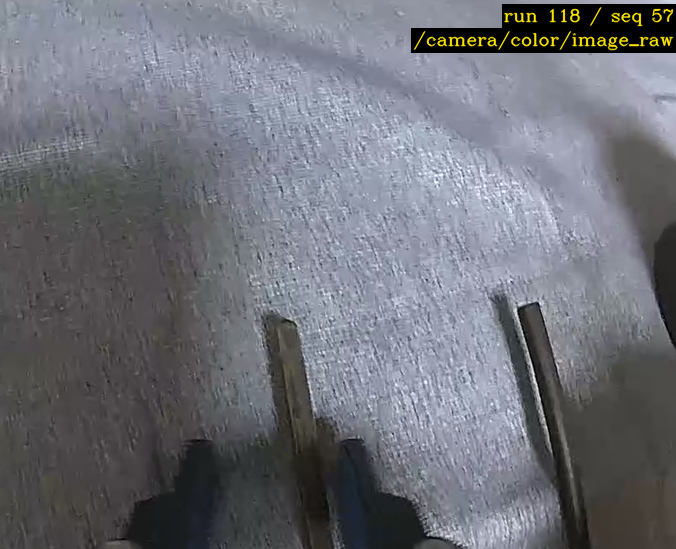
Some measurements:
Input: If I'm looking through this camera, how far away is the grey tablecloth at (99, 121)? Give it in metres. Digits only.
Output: 0.143
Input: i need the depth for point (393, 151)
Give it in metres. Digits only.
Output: 0.170
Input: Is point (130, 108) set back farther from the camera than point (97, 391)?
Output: Yes.
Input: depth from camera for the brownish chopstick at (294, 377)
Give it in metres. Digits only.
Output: 0.135
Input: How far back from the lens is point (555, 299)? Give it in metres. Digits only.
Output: 0.171
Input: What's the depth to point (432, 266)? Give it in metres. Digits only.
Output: 0.160
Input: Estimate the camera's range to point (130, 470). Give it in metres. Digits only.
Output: 0.114
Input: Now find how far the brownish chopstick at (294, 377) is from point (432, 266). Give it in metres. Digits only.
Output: 0.056
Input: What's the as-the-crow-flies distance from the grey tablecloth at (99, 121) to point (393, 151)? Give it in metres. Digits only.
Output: 0.095
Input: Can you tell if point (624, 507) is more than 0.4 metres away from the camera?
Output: No.
